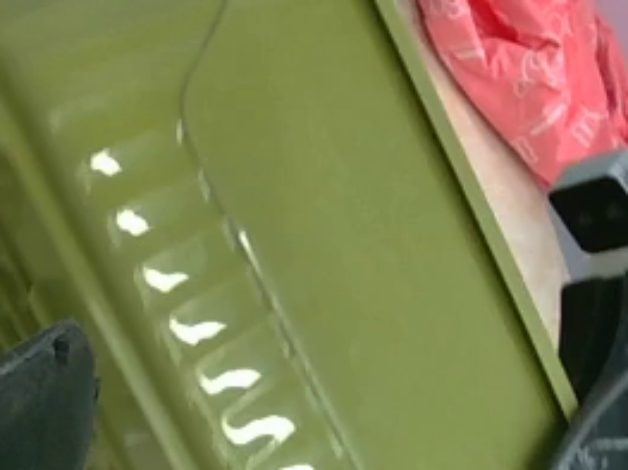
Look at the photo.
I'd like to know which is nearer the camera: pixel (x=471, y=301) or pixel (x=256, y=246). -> That would be pixel (x=256, y=246).
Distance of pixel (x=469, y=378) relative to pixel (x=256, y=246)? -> Around 0.097 m.
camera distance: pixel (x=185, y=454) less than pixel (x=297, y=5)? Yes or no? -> yes
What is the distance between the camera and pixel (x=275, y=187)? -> 0.293 m or so.
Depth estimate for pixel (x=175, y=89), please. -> It's roughly 0.279 m from the lens.
